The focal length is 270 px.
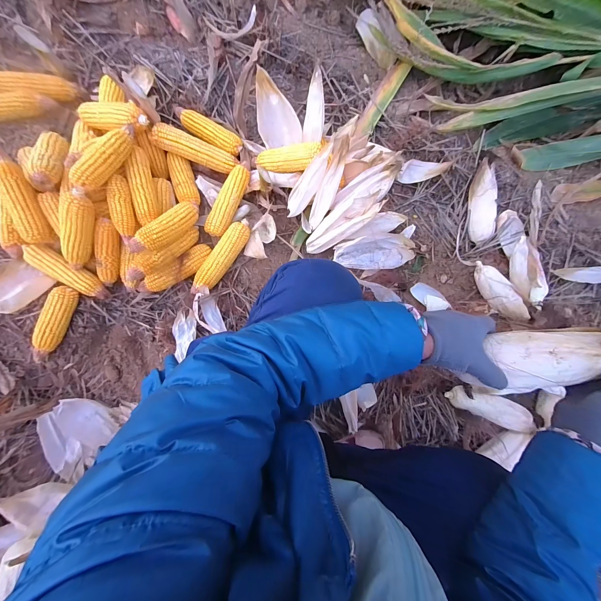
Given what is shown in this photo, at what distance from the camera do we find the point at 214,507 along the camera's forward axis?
15.1 cm

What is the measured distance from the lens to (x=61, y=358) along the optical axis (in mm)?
682

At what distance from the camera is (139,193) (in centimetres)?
62.8

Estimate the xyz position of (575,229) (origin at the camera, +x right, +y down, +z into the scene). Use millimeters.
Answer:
(789, -203, 782)

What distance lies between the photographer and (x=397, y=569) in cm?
17.1

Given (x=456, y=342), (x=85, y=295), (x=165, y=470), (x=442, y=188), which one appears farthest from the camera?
(x=442, y=188)

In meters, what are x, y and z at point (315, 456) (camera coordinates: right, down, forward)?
(0.013, 0.127, 0.223)

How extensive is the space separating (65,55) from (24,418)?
931mm

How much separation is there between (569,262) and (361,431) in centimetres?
78.9

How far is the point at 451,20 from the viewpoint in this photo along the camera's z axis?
26.90 inches

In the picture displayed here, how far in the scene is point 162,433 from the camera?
0.168m

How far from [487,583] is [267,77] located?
0.908 meters

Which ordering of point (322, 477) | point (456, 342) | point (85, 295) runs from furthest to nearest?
point (85, 295)
point (456, 342)
point (322, 477)

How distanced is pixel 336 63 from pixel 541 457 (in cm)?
94.0

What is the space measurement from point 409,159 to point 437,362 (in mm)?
676

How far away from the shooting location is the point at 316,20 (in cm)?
76.4

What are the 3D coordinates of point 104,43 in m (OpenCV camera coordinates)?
(-0.534, -0.700, 0.740)

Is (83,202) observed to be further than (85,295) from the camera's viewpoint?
No

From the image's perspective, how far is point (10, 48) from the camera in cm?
73.4

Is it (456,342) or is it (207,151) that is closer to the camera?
(456,342)

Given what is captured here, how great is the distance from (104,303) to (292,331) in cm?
64.1

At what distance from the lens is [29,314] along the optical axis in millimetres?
677
